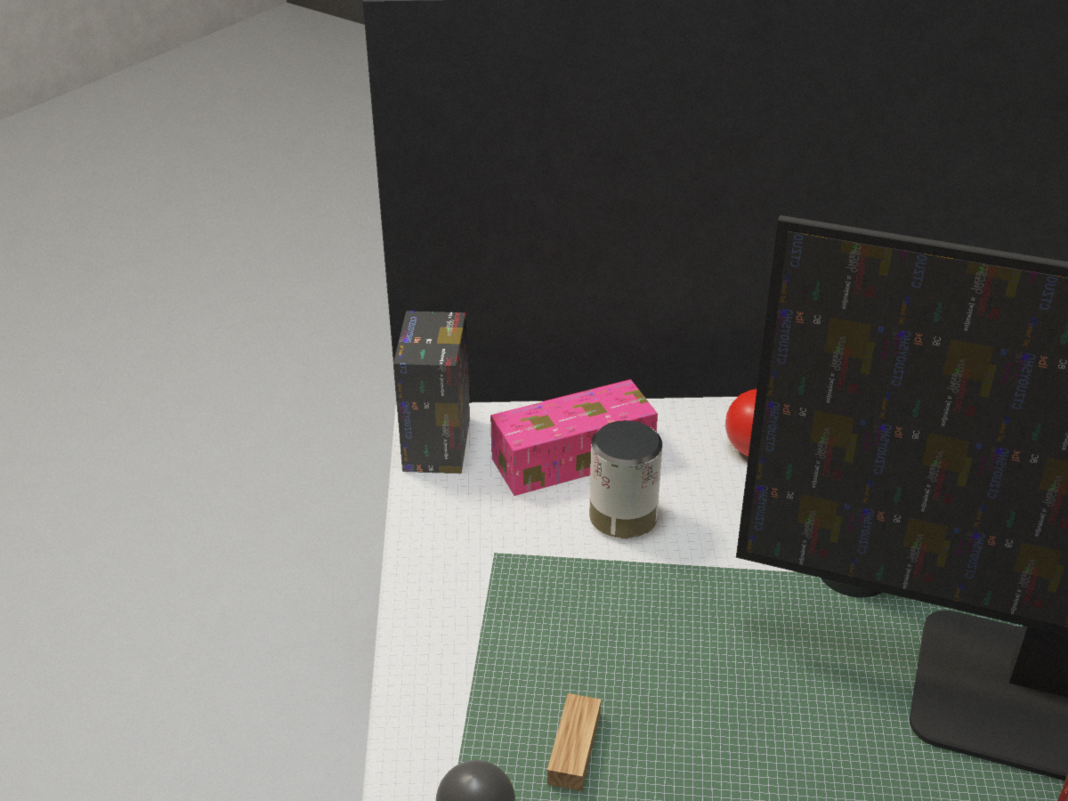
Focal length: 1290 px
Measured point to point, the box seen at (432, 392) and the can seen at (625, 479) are 0.2 m apart.
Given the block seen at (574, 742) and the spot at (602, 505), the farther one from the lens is the spot at (602, 505).
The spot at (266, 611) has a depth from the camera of 2.5 m.
